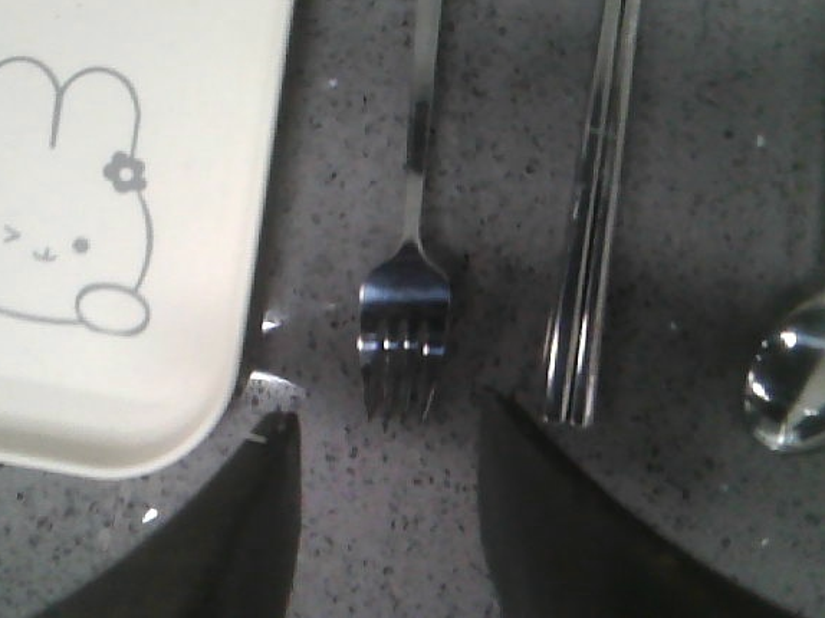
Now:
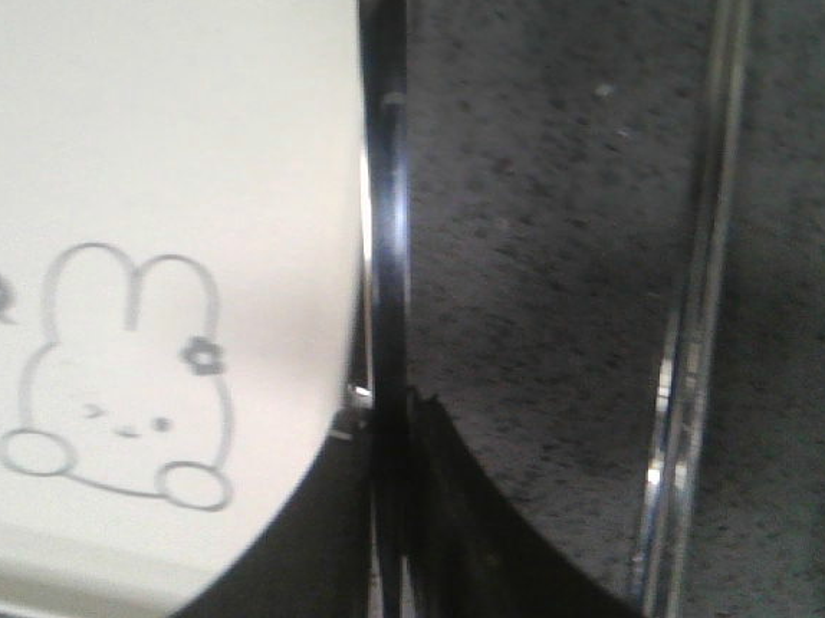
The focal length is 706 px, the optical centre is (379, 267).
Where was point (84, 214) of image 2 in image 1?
[6, 31]
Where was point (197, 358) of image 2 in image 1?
[119, 174]
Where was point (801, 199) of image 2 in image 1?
[710, 1]
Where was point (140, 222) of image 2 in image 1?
[61, 37]
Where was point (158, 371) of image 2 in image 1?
[78, 189]
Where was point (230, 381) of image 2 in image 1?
[151, 197]
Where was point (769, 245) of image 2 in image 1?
[682, 47]
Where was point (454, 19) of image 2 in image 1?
out of view
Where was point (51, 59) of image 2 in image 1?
out of view
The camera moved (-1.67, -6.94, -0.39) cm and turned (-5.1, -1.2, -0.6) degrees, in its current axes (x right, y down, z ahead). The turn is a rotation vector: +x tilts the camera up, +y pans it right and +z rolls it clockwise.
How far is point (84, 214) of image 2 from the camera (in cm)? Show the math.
Match in image 1: (6, 31)
Lens distortion: small
Corrected for the turn = (6, 31) rotated by (5.1, 1.2, 0.6) degrees = (15, -42)
Disparity in y = -42 - 214 = -256 px
Pixels from centre = -42 - 267 = -309 px
Depth = (focal length * move down - pixels from centre * move ahead) / disparity = (706 * (-6.94) - (-309) * (-0.39)) / (-256) = (-4899.64 - 120.51) / (-256) = -5020.15 / (-256) = 19.6 cm
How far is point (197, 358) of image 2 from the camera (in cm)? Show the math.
Match in image 1: (119, 174)
Lens distortion: small
Corrected for the turn = (119, 174) rotated by (5.1, 1.2, 0.6) degrees = (133, 107)
Disparity in y = 107 - 358 = -251 px
Pixels from centre = 107 - 267 = -160 px
Depth = (focal length * move down - pixels from centre * move ahead) / disparity = (706 * (-6.94) - (-160) * (-0.39)) / (-251) = (-4899.64 - 62.4) / (-251) = -4962.04 / (-251) = 19.8 cm
